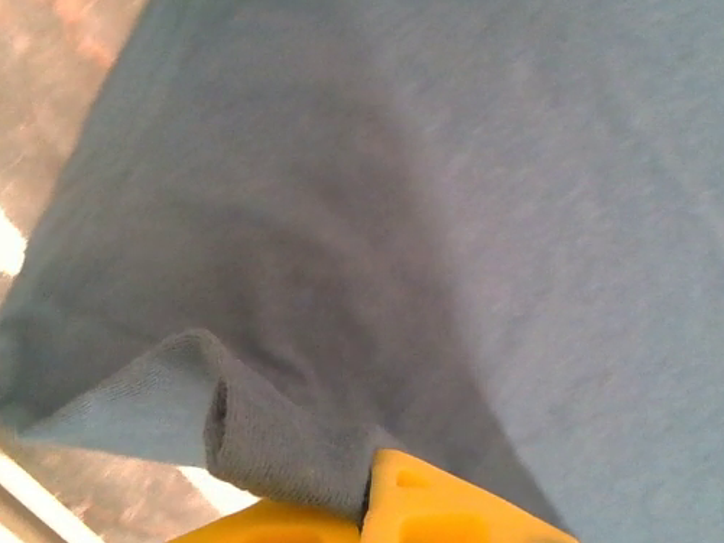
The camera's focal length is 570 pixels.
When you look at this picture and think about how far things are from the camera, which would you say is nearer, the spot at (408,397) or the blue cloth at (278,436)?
blue cloth at (278,436)

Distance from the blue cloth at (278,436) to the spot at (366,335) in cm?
15.8

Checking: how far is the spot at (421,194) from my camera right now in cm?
22.5

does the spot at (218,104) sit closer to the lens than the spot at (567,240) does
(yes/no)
Yes.

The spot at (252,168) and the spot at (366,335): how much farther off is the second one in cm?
3.1

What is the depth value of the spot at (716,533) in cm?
33.5

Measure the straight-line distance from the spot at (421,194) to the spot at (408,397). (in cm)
8.9

